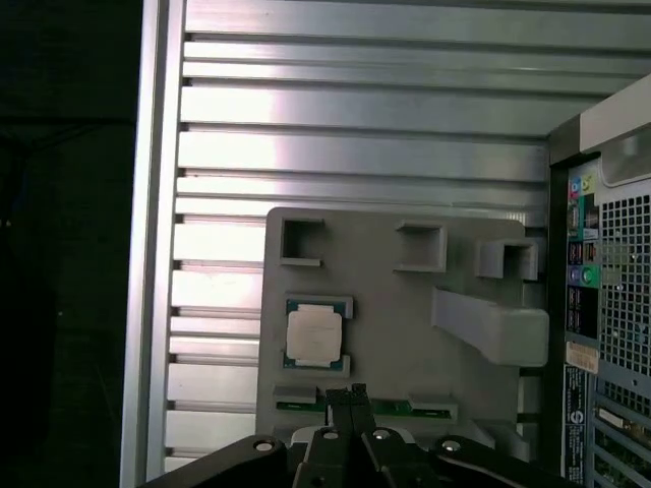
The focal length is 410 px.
please estimate depth for the cpu
(in m)
If something is missing from the image, reply "skip".
Around 0.322 m
How far away does pixel 617,430 sit from the point where this was shot? (in m)
Around 0.272 m
Can the camera see the green memory stick right now?
Yes
Determine whether pixel 30,148 is positioned at a distance of less than 0.58 m from the camera.
No
